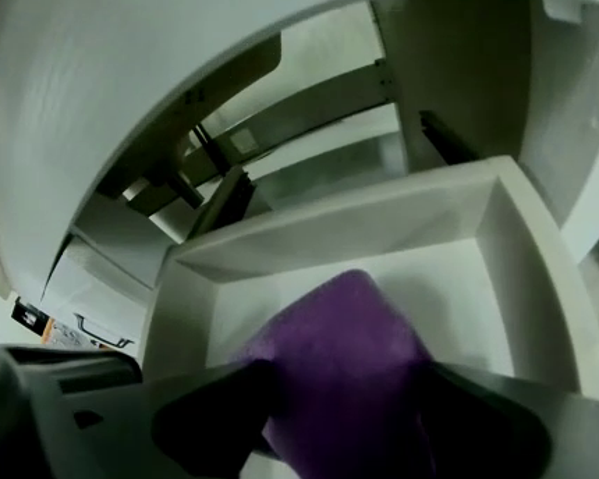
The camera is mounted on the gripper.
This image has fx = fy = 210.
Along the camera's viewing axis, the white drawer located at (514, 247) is 0.07m out.
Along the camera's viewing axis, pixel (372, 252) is 0.14m out.
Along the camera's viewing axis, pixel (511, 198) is 0.06m out.
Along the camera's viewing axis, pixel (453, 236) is 0.11m out.
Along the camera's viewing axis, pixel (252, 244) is 0.14m out.
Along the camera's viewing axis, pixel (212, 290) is 0.19m out.
